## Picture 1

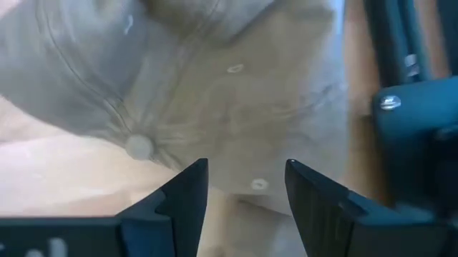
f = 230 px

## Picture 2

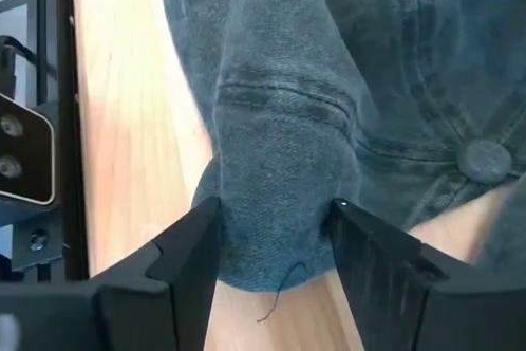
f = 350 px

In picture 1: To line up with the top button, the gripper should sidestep left.
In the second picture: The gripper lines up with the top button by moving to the right.
